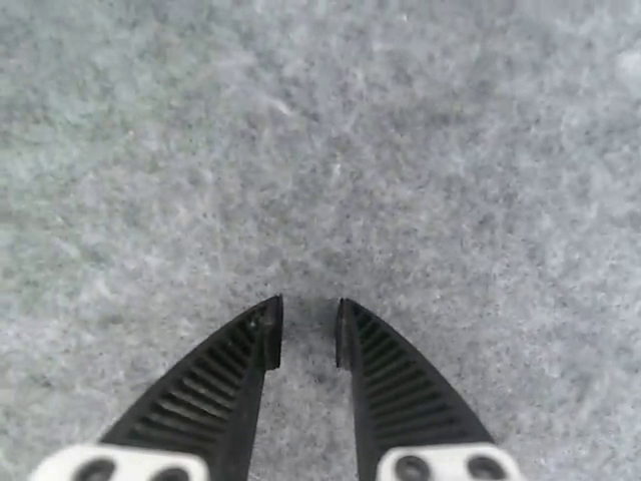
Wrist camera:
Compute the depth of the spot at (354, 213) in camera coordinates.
124 millimeters

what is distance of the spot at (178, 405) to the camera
89 millimeters

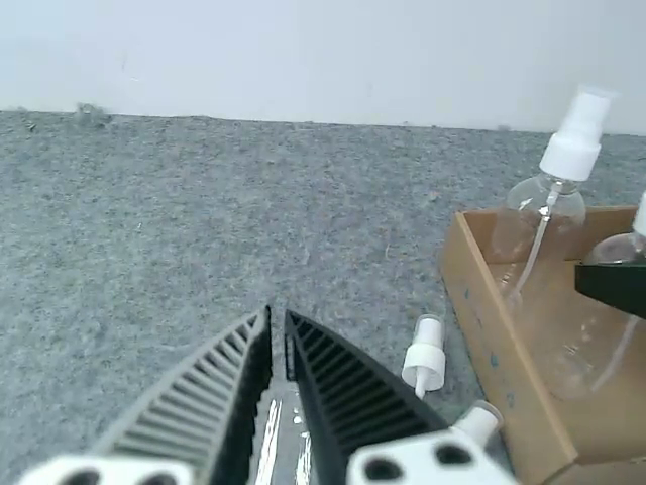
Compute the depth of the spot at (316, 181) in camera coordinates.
458 millimeters

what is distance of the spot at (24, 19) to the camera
494 millimeters

